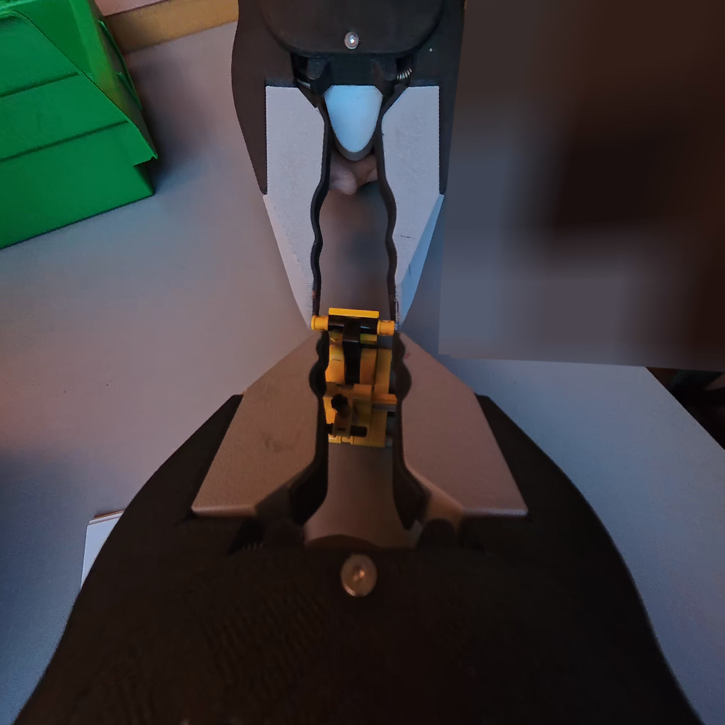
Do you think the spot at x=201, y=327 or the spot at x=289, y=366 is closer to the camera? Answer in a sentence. That would be the spot at x=289, y=366.
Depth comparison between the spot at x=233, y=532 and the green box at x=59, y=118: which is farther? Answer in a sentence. That's the green box at x=59, y=118.
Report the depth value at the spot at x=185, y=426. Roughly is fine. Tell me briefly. About 170 millimeters from the camera.
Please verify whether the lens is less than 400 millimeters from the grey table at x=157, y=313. Yes
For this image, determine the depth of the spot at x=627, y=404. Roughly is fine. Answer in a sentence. That's 168 millimeters.
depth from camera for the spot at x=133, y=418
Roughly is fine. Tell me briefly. Close to 172 millimeters.
